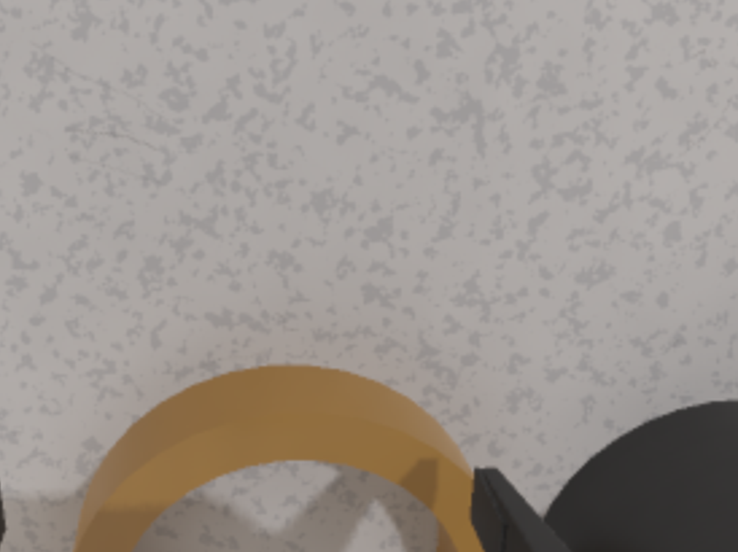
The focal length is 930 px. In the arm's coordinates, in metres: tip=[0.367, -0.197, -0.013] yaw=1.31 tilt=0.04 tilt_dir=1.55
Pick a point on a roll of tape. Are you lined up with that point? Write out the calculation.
Roll of tape: at (273, 429)
Going straight down, the gripper lands at: (233, 456)
Error right in the picture: about 0.008 m
Error up in the picture: about 0.005 m
Picture right, in the arm's axes = (cos(yaw), sin(yaw)) = (cos(1.31), sin(1.31)) = (0.258, 0.966)
Picture up, in the arm's axes = (-sin(yaw), cos(yaw)) = (-0.966, 0.258)
Move = error right * picture right + error up * picture up = 0.008 * (0.258, 0.966) + 0.005 * (-0.966, 0.258) = (-0.003, 0.009) m
New position = tip + move = (0.367, -0.197) + (-0.003, 0.009) = (0.364, -0.188) m
Length of the move = sqrt((-0.003)^2 + 0.009^2) = 0.009 m
Lined up (within 0.02 m)? 0.009 < 0.02, so yes
